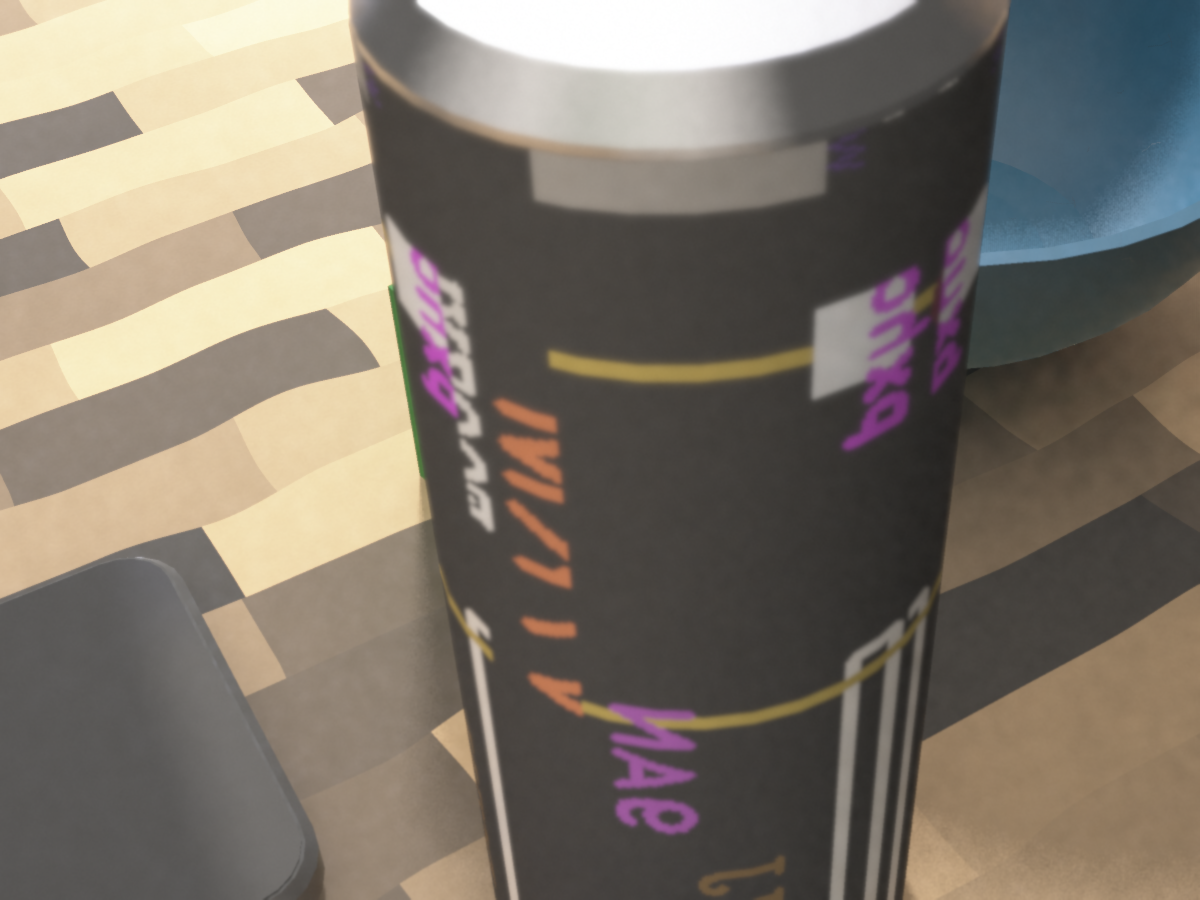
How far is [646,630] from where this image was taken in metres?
0.155

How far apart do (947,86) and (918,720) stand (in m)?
0.083

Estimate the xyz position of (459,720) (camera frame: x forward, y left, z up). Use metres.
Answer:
(0.249, 0.020, -0.039)

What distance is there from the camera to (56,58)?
1.299ft

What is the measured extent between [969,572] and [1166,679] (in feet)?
0.109

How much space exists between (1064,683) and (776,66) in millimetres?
151

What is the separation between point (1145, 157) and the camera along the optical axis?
318mm

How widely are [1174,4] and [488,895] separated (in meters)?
0.204

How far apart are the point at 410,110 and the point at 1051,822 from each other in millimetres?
147

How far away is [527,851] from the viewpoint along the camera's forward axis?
0.629ft

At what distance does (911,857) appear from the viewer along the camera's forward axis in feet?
0.750

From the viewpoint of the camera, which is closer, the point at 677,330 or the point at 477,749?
the point at 677,330

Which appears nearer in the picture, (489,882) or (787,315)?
(787,315)

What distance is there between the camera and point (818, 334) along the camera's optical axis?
0.134 m

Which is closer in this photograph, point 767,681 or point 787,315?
point 787,315

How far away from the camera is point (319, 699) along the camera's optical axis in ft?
0.832

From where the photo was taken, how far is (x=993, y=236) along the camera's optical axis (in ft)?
1.053

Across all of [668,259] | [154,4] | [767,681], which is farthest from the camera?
[154,4]

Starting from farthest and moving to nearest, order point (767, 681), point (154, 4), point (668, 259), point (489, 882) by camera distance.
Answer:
1. point (154, 4)
2. point (489, 882)
3. point (767, 681)
4. point (668, 259)

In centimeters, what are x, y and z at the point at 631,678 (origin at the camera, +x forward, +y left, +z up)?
(16.0, -0.3, -2.1)

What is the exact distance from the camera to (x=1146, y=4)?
32.1 centimetres

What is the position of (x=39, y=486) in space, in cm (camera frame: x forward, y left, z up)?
(29.0, 9.4, -0.6)
